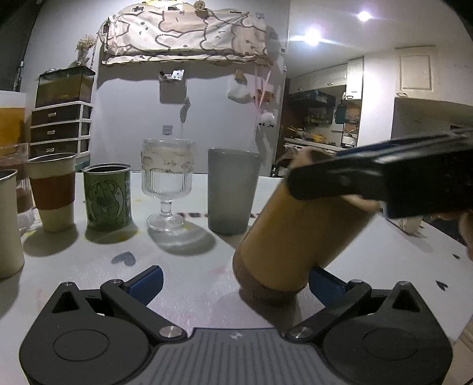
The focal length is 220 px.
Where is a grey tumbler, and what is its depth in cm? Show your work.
Location: (233, 170)
Endpoints: (208, 191), (255, 192)
Apparent size = sqrt((255 - 208)^2 + (192 - 191)^2) = 47 px
True size: about 6.4 cm
Depth = focal length * true size / apparent size = 220 * 6.4 / 47 = 30.0 cm
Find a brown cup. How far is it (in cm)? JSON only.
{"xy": [294, 235], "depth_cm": 12.9}
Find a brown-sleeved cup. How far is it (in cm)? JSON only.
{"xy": [51, 173], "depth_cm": 20.3}
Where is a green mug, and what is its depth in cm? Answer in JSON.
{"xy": [107, 181], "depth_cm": 24.7}
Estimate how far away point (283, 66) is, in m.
1.115
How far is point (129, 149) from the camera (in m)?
1.103
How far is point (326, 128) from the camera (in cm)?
291.2
